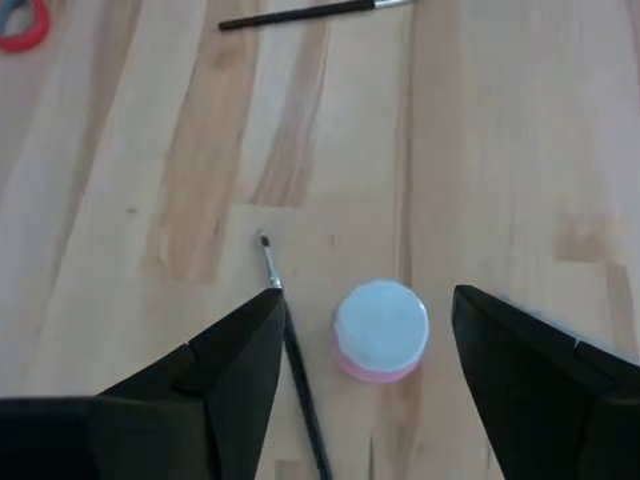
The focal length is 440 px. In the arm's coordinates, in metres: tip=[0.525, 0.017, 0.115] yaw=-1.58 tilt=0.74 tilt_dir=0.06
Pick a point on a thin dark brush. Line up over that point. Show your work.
Thin dark brush: pixel (292, 350)
Where the gripper would land: (371, 360)
Error right in the picture ≈ -0.039 m
Error up in the picture ≈ 0.005 m
Picture right, in the arm's axes = (cos(yaw), sin(yaw)) = (cos(-1.58), sin(-1.58)) = (-0.009, -1.000)
Picture up, in the arm's axes = (-sin(yaw), cos(yaw)) = (1.000, -0.009)
Move = error right × picture right + error up × picture up = -0.039 × (-0.009, -1.000) + 0.005 × (1.000, -0.009) = (0.005, 0.039) m
Goal = tip + move = (0.525, 0.017) + (0.005, 0.039) = (0.530, 0.056) m
Length of the move = √(0.005² + 0.039²) = 0.039 m
Lined up before the move (within 0.02 m)? 0.039 ≥ 0.02, so no
